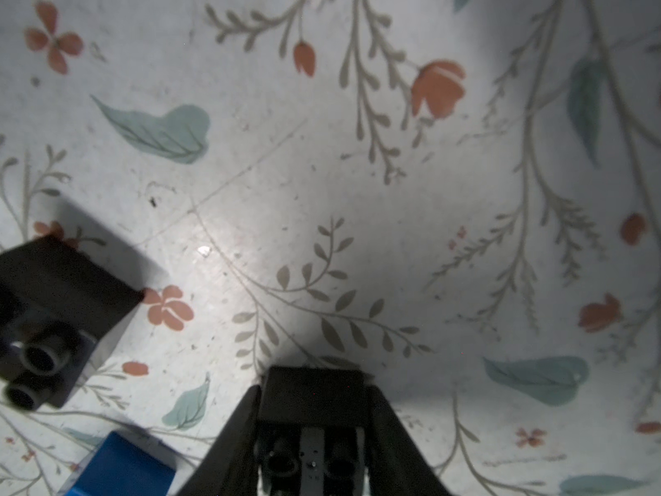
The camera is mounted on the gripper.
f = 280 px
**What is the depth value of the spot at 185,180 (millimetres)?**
Around 71 mm.

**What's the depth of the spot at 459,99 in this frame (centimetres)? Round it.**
Around 6 cm.

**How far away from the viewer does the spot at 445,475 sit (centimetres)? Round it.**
Around 11 cm.

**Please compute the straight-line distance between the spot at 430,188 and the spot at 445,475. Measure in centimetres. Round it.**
Around 11 cm.

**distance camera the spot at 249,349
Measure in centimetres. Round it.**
Around 9 cm.

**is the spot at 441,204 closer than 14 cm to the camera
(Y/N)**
Y.

